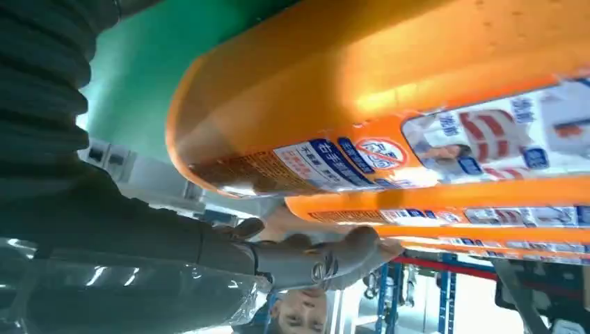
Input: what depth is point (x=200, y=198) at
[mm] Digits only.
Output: 1293
